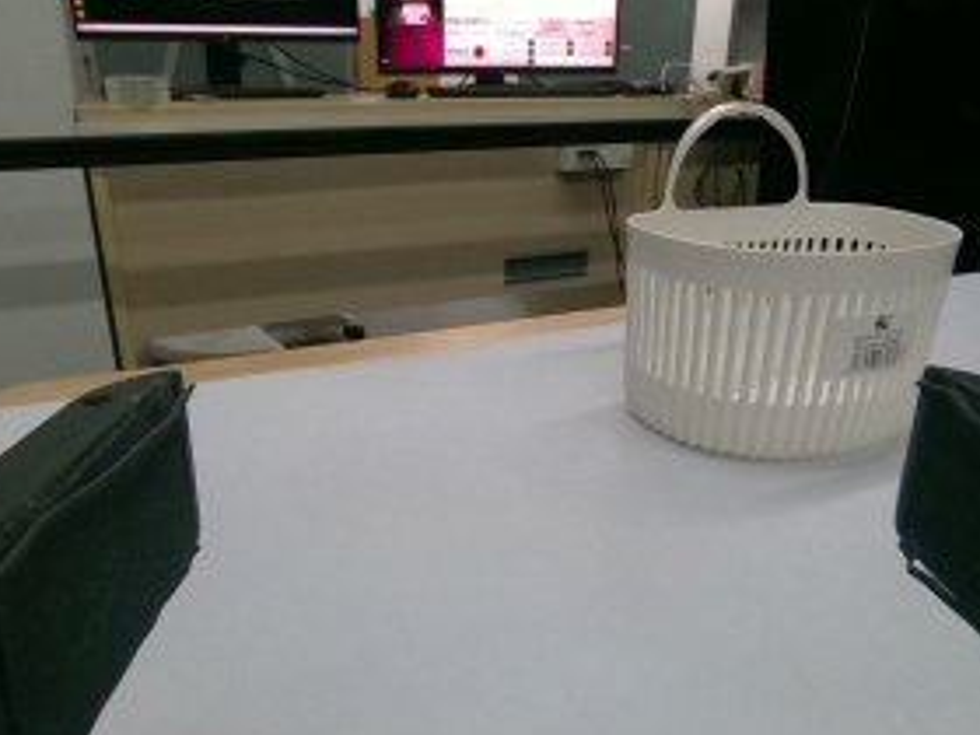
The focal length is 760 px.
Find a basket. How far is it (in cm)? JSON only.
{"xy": [789, 330], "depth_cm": 32.6}
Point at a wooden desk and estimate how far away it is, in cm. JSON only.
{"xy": [386, 197], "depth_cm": 151.8}
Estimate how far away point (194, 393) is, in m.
0.44
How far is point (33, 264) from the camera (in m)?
1.30
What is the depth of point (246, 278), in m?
1.48
